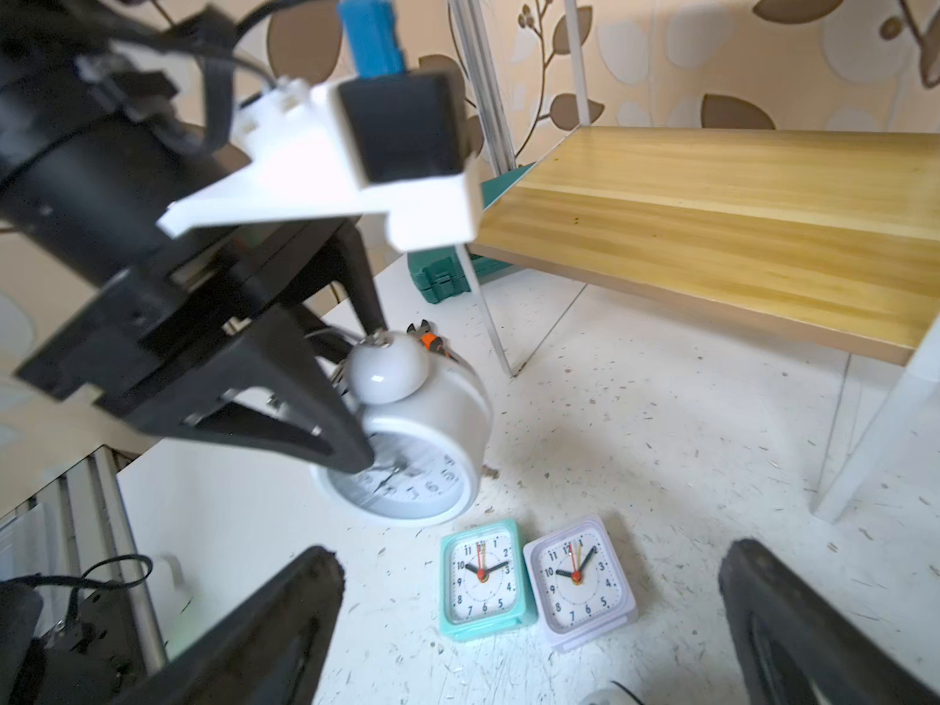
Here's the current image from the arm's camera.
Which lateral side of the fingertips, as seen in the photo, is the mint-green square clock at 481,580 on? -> left
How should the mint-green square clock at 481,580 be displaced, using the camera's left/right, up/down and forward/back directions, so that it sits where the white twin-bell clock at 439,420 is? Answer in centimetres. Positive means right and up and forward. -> (-0.8, 12.2, -10.1)
